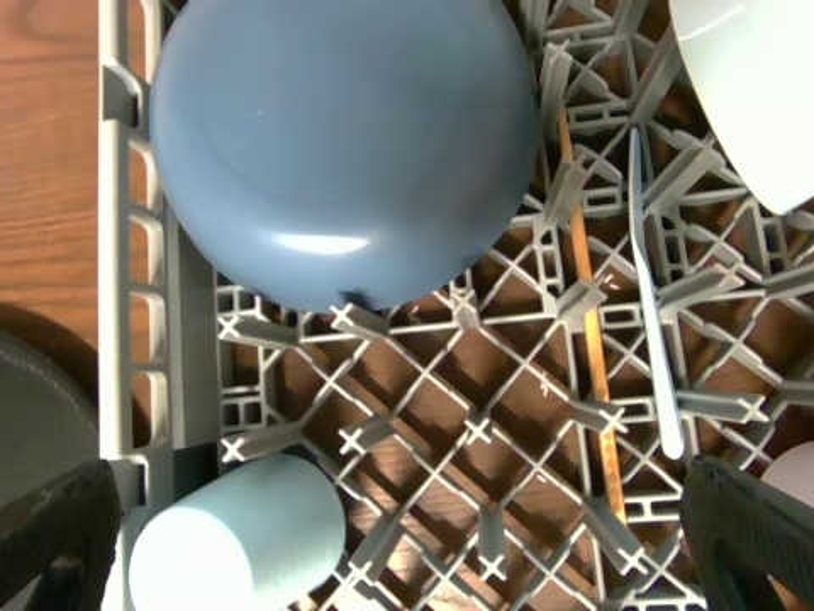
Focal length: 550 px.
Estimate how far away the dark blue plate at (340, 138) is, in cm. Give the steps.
Actual span ≈ 17.9 cm
Edge pixels: (156, 156), (535, 156)
Span in the image = 535 - 156 = 379 px
Distance from the camera = focal length · actual span / span in the image = 550 · 17.9 / 379 = 26.0 cm
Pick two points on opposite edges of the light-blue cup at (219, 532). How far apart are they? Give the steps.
Actual span ≈ 10.0 cm
Edge pixels: (141, 532), (345, 532)
Span in the image = 345 - 141 = 204 px
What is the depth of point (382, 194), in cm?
23.8
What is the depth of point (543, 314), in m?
0.299
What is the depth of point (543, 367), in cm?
30.7
